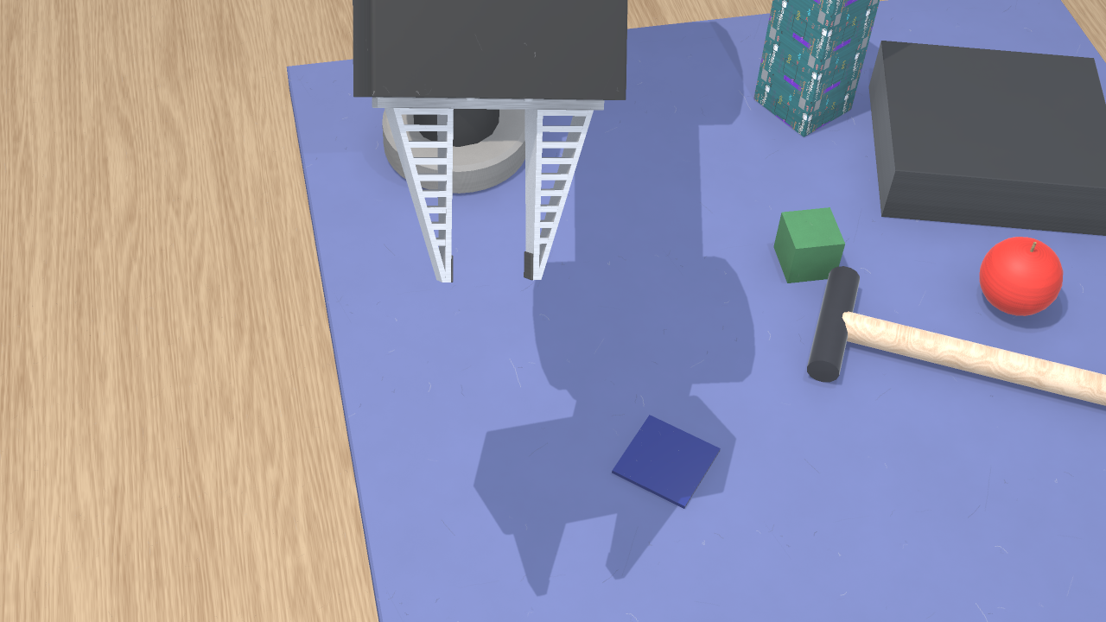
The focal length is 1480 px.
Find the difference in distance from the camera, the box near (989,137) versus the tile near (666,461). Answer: 0.18 meters
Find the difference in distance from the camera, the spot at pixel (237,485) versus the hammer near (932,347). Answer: 0.75 meters
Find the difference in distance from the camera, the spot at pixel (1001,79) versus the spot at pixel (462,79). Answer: 0.58 meters
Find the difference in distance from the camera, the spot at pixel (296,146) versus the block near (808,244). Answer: 1.14 meters
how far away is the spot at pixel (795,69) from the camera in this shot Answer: 1.38 meters
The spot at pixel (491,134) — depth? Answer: 1.35 meters
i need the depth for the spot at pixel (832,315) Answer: 1.23 meters
